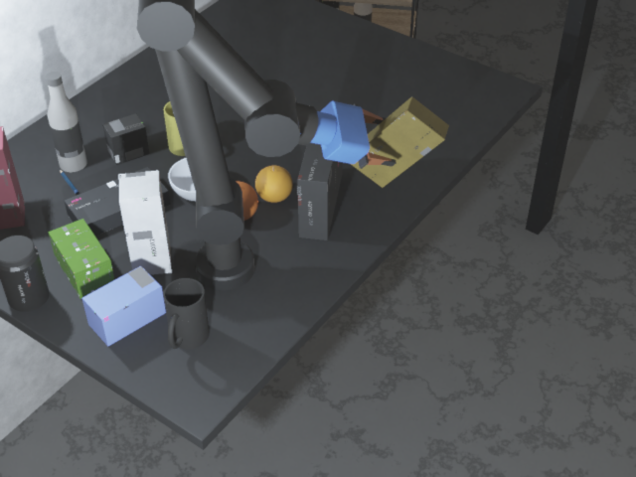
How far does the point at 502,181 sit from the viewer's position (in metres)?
3.506

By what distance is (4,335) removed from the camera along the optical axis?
2572 millimetres

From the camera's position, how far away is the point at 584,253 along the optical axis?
10.654ft

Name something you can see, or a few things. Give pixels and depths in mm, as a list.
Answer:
- box (81, 257): 1887 mm

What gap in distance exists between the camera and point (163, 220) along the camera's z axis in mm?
1857

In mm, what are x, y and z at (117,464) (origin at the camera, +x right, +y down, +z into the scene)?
(-536, 605, 2686)

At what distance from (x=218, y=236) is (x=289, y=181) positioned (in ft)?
0.961

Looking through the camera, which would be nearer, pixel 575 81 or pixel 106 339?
pixel 106 339

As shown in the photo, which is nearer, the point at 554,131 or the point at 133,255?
the point at 133,255

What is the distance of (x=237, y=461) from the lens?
2.691m

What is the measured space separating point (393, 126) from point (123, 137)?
2.272 ft

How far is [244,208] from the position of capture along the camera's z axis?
6.597ft

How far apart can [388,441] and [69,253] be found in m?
1.190

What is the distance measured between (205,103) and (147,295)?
0.385 m

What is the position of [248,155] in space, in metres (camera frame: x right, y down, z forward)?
(-0.152, -0.183, 2.211)

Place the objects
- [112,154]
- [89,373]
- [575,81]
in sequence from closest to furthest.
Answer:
[89,373], [112,154], [575,81]

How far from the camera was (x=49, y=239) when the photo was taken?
202.3cm

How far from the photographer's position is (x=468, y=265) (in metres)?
3.212
